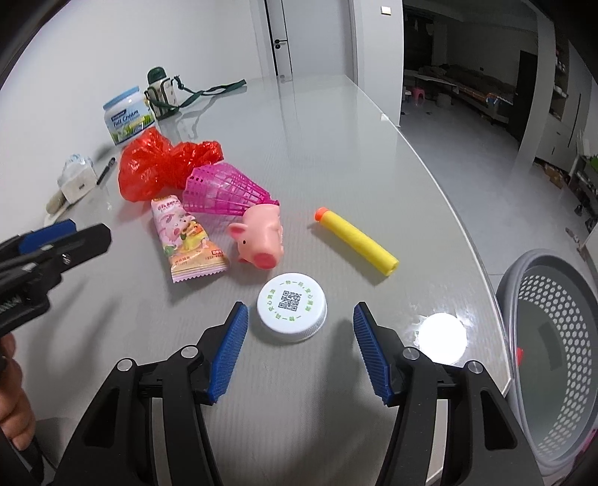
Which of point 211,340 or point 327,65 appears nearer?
point 211,340

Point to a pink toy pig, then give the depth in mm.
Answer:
(261, 238), 131 mm

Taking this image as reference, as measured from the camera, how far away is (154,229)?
19.9 cm

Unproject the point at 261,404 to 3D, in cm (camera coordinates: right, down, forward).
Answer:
(-2.0, 7.8, 10.1)

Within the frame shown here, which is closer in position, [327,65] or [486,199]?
[486,199]

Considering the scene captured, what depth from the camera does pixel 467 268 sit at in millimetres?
137

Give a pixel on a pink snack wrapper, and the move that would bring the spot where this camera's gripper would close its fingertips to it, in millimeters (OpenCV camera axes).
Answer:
(188, 241), offset (-80, -46, 20)

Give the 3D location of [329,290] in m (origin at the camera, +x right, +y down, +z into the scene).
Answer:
(0.018, 0.022, 0.141)

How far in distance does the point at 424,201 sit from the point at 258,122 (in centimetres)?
31.0

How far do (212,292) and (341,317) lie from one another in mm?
86

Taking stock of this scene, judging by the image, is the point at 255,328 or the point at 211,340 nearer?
the point at 211,340

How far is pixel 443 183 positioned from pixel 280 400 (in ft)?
5.815

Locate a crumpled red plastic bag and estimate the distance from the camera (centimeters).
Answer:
[161,164], 19.6 centimeters

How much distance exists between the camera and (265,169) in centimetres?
23.8

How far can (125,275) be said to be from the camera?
0.544ft

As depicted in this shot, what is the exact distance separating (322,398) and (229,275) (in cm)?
10.0

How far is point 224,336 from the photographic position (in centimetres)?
8.7

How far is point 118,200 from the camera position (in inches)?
10.19

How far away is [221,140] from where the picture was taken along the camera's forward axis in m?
0.320

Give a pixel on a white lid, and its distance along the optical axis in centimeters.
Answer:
[291,305], 12.1 centimeters

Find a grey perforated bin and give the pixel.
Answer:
(542, 336)

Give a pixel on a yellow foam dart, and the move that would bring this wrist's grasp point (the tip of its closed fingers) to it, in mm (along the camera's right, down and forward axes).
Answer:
[354,241], offset (35, -45, 19)

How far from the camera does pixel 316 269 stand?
0.151 metres
